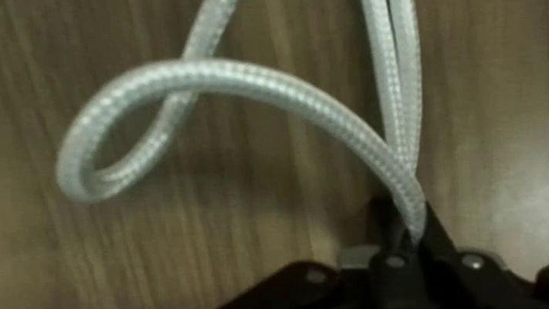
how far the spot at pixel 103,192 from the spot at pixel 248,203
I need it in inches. about 1.6 in
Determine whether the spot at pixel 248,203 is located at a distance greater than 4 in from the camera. yes
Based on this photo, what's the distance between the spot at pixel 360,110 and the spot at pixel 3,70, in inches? about 3.9 in
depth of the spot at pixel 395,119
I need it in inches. about 6.0 in
